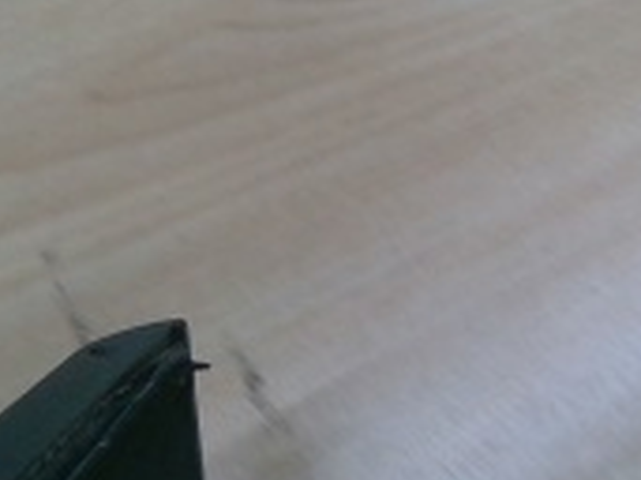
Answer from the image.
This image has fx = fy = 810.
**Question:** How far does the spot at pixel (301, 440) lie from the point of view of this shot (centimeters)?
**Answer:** Estimated at 12 cm.

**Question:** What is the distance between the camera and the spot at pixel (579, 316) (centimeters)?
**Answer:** Roughly 12 cm.

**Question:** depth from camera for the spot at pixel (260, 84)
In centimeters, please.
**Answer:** 15 cm.

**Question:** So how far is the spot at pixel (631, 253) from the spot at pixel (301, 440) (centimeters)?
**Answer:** Around 6 cm.

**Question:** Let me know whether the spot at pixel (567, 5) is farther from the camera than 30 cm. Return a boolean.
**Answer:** false

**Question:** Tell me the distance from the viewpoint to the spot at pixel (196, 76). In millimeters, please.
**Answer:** Somewhere near 153 mm.

